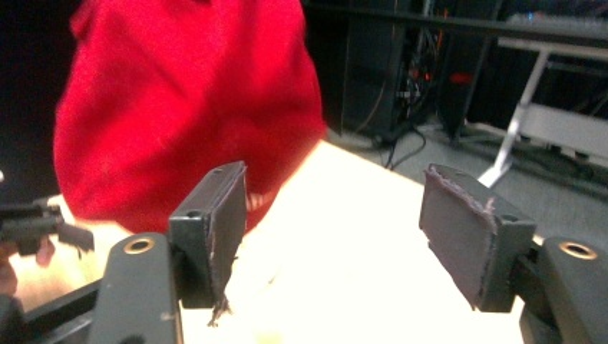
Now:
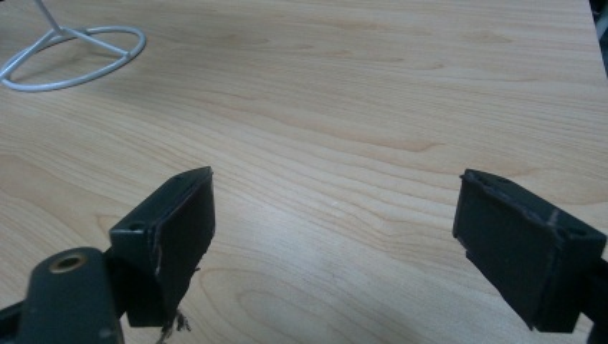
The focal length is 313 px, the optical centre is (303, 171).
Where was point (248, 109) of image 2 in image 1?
out of view
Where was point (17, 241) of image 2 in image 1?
out of view
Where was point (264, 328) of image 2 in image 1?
out of view
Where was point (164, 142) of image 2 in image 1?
out of view
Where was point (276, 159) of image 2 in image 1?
out of view
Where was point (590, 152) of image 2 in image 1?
out of view
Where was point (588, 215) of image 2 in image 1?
out of view
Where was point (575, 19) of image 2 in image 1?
out of view
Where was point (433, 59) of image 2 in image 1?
out of view
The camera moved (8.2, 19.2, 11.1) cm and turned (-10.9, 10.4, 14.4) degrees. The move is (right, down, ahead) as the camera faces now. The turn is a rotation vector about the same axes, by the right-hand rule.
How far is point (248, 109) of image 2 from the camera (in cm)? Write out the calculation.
In image 1: out of view, so can't triangulate
Depth by eye ≈ 23.0 cm
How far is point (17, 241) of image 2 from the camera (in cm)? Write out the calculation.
In image 1: out of view, so can't triangulate
Depth by eye ≈ 16.3 cm
